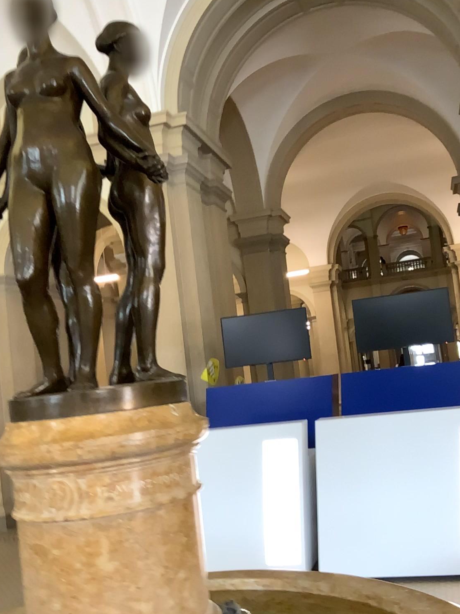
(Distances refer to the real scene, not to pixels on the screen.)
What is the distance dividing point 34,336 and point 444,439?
3560 mm

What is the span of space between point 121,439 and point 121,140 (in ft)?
2.38

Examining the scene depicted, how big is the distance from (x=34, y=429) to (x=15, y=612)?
109 cm

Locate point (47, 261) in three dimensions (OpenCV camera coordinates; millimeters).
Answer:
(-422, -103, 1558)

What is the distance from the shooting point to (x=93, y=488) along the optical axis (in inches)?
58.2

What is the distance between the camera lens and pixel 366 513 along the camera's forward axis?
15.1 feet

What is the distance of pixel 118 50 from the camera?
183cm

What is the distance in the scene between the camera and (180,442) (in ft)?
5.17

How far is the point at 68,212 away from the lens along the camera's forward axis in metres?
1.54

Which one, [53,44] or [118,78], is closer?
[53,44]

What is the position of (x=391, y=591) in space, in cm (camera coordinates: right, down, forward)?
(52, 92, 210)

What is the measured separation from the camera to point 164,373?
5.54 ft

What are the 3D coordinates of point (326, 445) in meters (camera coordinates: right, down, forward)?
(0.69, 0.99, 4.69)

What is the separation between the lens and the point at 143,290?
68.5 inches

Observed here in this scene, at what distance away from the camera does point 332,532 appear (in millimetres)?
4652

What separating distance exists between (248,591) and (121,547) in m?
1.08

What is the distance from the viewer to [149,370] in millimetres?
1705

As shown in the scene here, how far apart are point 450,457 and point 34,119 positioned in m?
3.78

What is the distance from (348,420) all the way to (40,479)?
345 centimetres
